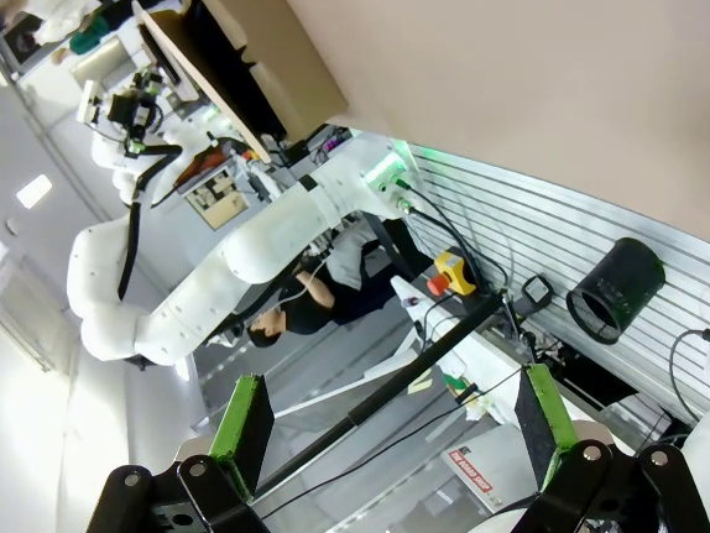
Q1. Which is nearer to us in this shot, the box at <261, 48> or the spot at <103, 63>? Reply in plain English.
A1. Going with the box at <261, 48>.

Q2. Depth of the spot at <481, 98> from the viewer? Reply in plain English.
A2. Approximately 310 mm.

Q3. What's the range from the camera to the spot at <542, 249>? Reply in plain English.
A3. It's 646 mm away.

Q4. Is the spot at <199, 388> in front of the spot at <476, 177>, as seen from the camera? Reply YES or NO.
A4. NO

Q5. What's the z-distance of the spot at <625, 167> from the camera? Reply in plain English.
A5. Somewhere near 230 mm.

Q6. Tell me the distance from the viewpoint to the spot at <688, 360>. Reply in plain English.
A6. I'd say 452 mm.

